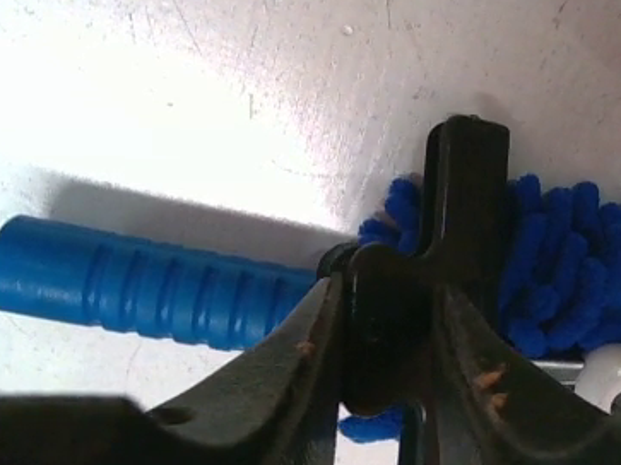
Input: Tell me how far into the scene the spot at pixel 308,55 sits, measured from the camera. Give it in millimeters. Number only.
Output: 165
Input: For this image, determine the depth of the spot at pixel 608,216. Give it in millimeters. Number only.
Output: 157
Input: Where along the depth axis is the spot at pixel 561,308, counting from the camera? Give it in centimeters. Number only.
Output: 15.1
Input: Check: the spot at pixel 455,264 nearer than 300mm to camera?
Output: yes
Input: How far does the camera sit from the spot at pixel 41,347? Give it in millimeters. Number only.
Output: 216
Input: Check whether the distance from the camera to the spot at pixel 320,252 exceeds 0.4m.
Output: no
